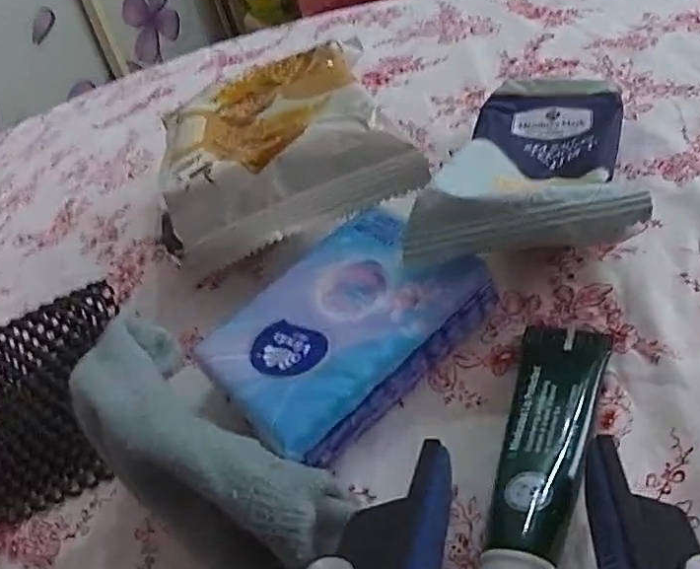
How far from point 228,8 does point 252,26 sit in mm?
234

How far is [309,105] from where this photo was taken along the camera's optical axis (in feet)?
0.695

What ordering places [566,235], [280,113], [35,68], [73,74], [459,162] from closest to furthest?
[566,235] → [459,162] → [280,113] → [35,68] → [73,74]

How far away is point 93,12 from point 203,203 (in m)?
1.778

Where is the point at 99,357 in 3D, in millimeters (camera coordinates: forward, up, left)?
(119, -14, 54)

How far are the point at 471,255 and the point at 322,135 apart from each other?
64mm

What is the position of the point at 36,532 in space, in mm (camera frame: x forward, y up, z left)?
(168, -76, 108)

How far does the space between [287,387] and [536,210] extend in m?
0.076

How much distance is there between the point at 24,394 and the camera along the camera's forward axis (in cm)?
19.6

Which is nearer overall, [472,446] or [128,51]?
[472,446]

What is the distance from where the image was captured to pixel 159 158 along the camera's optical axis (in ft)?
1.055

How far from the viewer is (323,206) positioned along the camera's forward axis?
19.2 centimetres

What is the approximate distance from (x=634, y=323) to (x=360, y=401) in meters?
0.077

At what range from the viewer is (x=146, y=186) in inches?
11.84

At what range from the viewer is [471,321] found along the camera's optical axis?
0.164m

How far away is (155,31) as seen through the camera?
6.302ft

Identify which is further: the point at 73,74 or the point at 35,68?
the point at 73,74

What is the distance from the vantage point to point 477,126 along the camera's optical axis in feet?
0.719

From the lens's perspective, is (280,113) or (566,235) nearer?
(566,235)

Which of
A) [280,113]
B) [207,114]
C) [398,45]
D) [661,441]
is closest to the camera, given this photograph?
[661,441]

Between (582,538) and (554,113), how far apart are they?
15.6 cm

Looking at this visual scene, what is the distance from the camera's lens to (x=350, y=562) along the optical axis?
8.4cm

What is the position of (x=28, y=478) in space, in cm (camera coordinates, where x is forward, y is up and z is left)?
(18.1, -6.2, 11.5)
